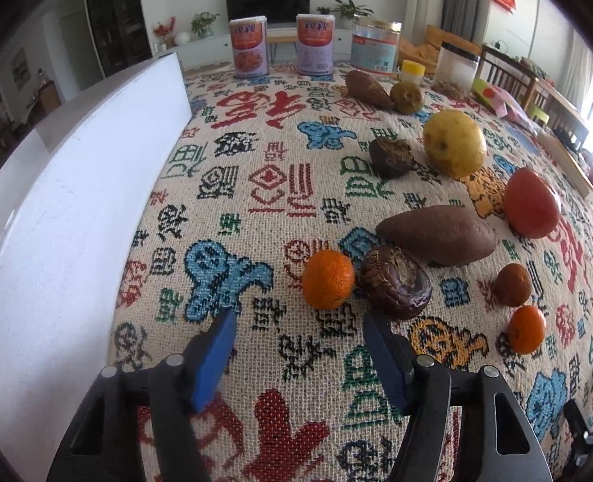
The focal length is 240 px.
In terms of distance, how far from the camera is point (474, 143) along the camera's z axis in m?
0.156

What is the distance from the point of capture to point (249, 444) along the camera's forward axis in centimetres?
8.9

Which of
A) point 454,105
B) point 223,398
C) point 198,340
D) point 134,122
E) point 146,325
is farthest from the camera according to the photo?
point 454,105

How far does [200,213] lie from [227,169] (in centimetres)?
5.2

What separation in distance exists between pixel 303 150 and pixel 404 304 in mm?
166

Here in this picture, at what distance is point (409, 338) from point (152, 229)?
0.199 meters

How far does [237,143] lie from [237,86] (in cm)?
19.1

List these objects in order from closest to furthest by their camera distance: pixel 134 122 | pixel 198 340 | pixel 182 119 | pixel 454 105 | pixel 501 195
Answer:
pixel 198 340 < pixel 134 122 < pixel 501 195 < pixel 182 119 < pixel 454 105

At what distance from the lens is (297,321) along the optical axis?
130 mm

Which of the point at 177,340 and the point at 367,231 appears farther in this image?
the point at 367,231

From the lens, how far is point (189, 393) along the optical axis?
0.060 metres

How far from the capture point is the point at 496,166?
22.3cm

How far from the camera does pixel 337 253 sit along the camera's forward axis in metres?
0.122

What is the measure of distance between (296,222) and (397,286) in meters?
0.084

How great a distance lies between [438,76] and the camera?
1.135ft

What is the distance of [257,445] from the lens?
0.294 ft

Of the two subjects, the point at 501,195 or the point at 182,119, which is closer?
the point at 501,195

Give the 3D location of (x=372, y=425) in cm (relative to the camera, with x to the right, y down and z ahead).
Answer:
(4.0, 9.6, 9.5)

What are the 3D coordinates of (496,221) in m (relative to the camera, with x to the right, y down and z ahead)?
(0.191, -0.021, 0.171)

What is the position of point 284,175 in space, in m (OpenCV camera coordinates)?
(-0.010, -0.055, 0.197)

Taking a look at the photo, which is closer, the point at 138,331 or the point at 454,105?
the point at 138,331

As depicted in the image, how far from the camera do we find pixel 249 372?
0.113 m

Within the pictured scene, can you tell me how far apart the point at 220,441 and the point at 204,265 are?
11.0 cm
